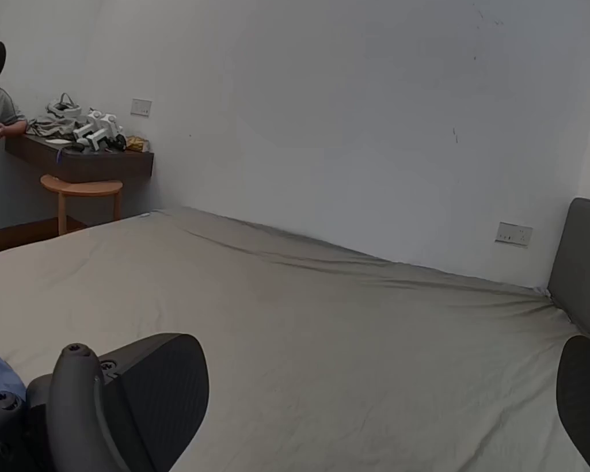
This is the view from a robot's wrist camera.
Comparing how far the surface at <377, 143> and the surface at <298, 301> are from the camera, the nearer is the surface at <298, 301>.
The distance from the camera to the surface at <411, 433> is 1.8 feet.
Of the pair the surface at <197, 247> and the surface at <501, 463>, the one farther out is the surface at <197, 247>.
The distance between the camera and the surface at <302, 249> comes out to 4.8 feet.
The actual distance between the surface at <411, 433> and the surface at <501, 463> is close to 0.6 feet.
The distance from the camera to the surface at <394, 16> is 4.1 feet.
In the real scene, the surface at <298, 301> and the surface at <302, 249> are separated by 1.5 feet, point to point.
